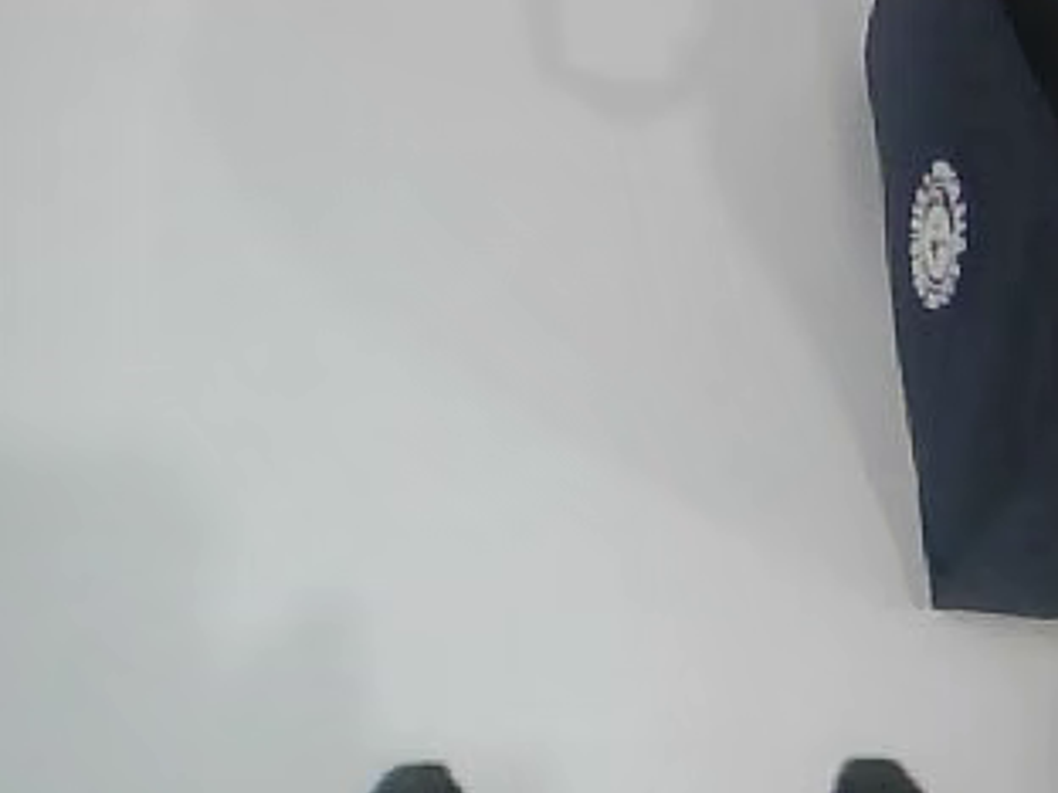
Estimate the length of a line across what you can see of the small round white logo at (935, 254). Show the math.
Physical span ≈ 3.5 cm
Endpoints: (931, 310), (943, 161)
Apparent span = √((943 − 931)² + (310 − 161)²) = 149 px
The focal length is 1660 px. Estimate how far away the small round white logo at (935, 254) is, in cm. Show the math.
Depth = focal length × physical span / apparent span = 1660 × 3.5 / 149 = 39.0 cm
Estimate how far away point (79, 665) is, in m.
0.379
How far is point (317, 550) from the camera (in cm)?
39.7
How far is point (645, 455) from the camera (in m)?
0.414
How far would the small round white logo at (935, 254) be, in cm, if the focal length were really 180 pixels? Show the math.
Depth = focal length × physical span / apparent span = 180 × 3.5 / 149 = 4.2 cm
